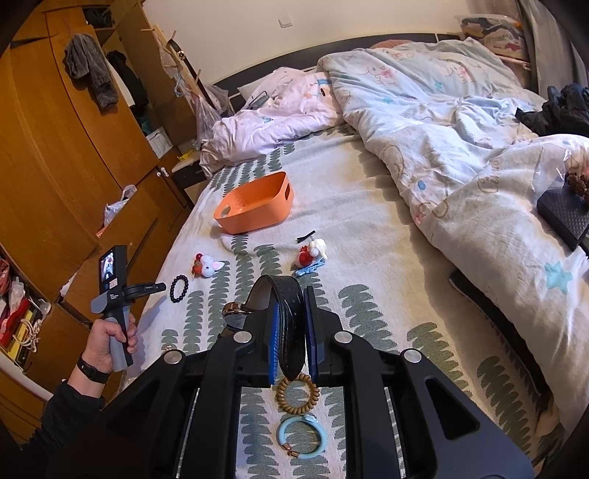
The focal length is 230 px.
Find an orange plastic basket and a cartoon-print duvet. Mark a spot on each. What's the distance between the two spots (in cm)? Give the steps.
Orange plastic basket: pixel (244, 202), depth ≈ 64.5 cm
Cartoon-print duvet: pixel (434, 110), depth ≈ 60.8 cm
Offset in the image plane ≈ 73.9 cm
Depth offset = 64.5 - 60.8 = 3.7 cm
Total distance = √(offset in the image plane² + depth offset²) = √(73.9² + 3.7²) = 74.0 cm
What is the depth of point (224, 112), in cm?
130.1
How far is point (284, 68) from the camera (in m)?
1.128
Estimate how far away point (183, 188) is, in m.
1.643
